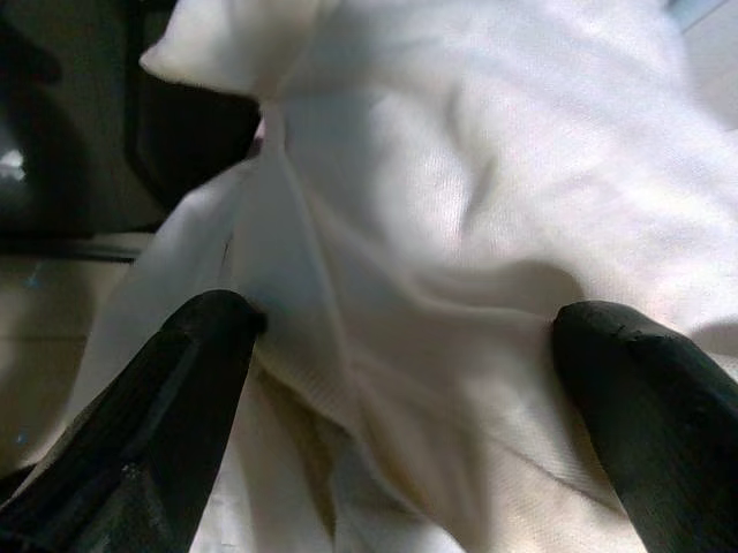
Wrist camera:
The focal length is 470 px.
* **the point at [663, 104] depth from viewpoint:** 121 millimetres.
* **viewer distance to the point at [201, 422]:** 75 millimetres.
* **the point at [556, 141] camera range:** 107 millimetres.
* **far object the point at [457, 21] vs the point at [641, 379]:** The point at [457, 21].
* **depth diff the point at [542, 32] - the point at [356, 434]:** 28 millimetres.
